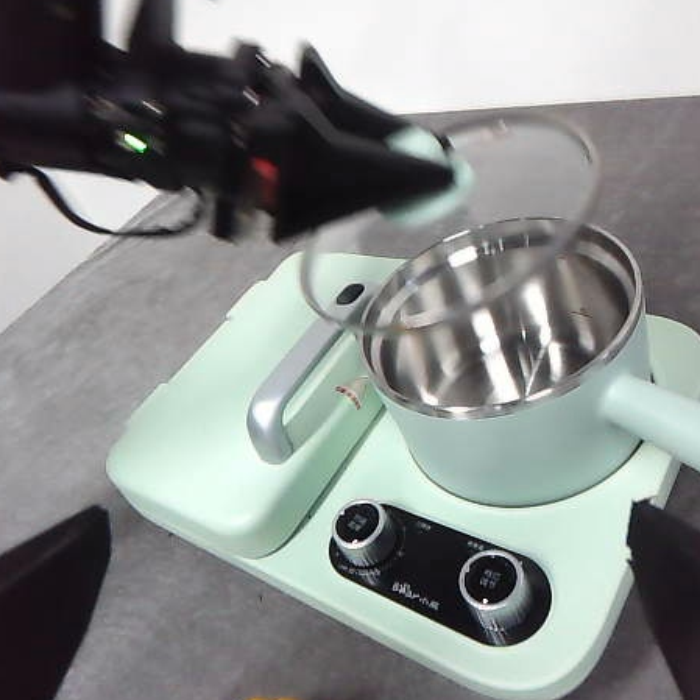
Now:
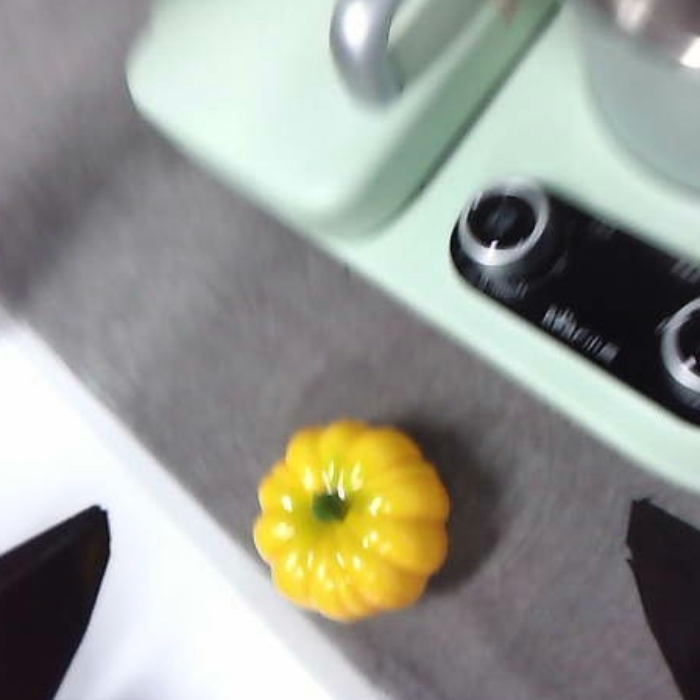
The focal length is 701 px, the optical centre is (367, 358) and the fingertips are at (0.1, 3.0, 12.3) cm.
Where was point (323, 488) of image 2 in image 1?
out of view
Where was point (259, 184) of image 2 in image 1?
[196, 522]
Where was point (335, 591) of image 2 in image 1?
out of view
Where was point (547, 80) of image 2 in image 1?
[386, 442]
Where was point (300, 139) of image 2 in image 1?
[227, 487]
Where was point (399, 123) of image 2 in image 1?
[291, 470]
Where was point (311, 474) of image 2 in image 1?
out of view
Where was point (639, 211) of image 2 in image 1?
[444, 511]
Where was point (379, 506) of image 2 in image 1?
out of view
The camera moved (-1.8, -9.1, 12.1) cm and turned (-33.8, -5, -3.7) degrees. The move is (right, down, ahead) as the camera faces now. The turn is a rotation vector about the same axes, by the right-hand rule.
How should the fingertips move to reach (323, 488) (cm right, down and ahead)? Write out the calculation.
Match in image 1: out of view, so can't triangulate
Estimated depth ≈ 28.7 cm
Right of the camera = (x - centre x) · depth / focal length = (323 - 367) · 28.7 / 701 = -1.8 cm
Down from the camera = (y - centre y) · depth / focal length = (488 - 358) · 28.7 / 701 = 5.3 cm
Offset = (right, down, depth) - fingertips = (-1.8, 5.3, 28.7) - (0.1, 3.0, 12.3) = (-1.9, 2.3, 16.4) cm
Would closing now pinch that exact spot? no
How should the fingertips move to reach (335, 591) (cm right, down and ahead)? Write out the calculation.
Match in image 1: out of view, so can't triangulate
Estimated depth ≈ 27.4 cm
Right of the camera = (x - centre x) · depth / focal length = (335 - 367) · 27.4 / 701 = -1.3 cm
Down from the camera = (y - centre y) · depth / focal length = (591 - 358) · 27.4 / 701 = 9.1 cm
Offset = (right, down, depth) - fingertips = (-1.3, 9.1, 27.4) - (0.1, 3.0, 12.3) = (-1.4, 6.1, 15.1) cm
Would closing now pinch that exact spot? no
